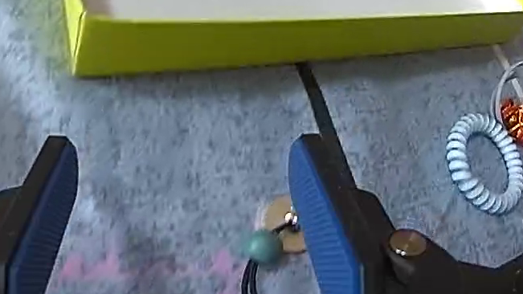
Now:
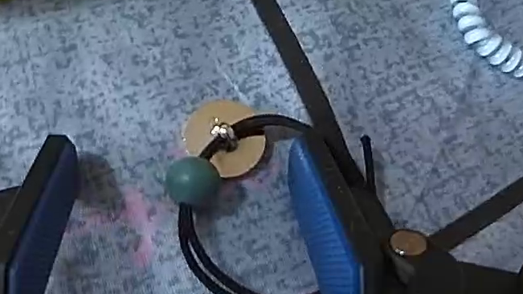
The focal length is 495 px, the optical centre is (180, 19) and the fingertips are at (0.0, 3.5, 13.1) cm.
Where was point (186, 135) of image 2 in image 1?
[266, 215]
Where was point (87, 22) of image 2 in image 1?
[197, 113]
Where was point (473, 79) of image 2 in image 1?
[452, 206]
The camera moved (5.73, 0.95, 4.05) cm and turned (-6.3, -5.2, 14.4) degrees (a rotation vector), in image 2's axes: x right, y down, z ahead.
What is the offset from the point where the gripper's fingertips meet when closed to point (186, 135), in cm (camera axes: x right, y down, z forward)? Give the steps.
In image 1: (266, 215)
Lens distortion: large, but it has little effect on this depth
Corrected for the turn = (266, 215) rotated by (6.3, 5.2, -14.4) degrees = (348, 126)
Parallax in x = 348 - 186 = 162 px
Pixels from centre = 348 - 180 = 168 px
Depth = (focal length × move right - pixels from centre × move ahead) / parallax = (495 × 5.73 - 168 × 4.05) / 162 = (2836.35 - 680.4) / 162 = 2155.95 / 162 = 13.3 cm
Right of the camera = (x - centre x) × depth / focal length = (186 - 180) × 13.3 / 495 = 0.2 cm
Down from the camera = (y - centre y) × depth / focal length = (135 - 19) × 13.3 / 495 = 3.1 cm
Offset = (right, down, depth) - fingertips = (0.2, 3.1, 13.3) - (0.0, 3.5, 13.1) = (0.2, -0.4, 0.2) cm
Between the fingers? yes
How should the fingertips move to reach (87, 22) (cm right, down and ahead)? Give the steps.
In image 1: (197, 113)
Lens distortion: small
Corrected for the turn = (197, 113) rotated by (6.3, 5.2, -14.4) degrees = (257, 46)
Parallax in x = 257 - 87 = 170 px
Pixels from centre = 257 - 180 = 77 px
Depth = (focal length × move right - pixels from centre × move ahead) / parallax = (495 × 5.73 - 77 × 4.05) / 170 = (2836.35 - 311.85) / 170 = 2524.5 / 170 = 14.8 cm
Right of the camera = (x - centre x) × depth / focal length = (87 - 180) × 14.8 / 495 = -2.8 cm
Down from the camera = (y - centre y) × depth / focal length = (22 - 19) × 14.8 / 495 = 0.1 cm
Offset = (right, down, depth) - fingertips = (-2.8, 0.1, 14.8) - (0.0, 3.5, 13.1) = (-2.8, -3.4, 1.7) cm
Between the fingers? no
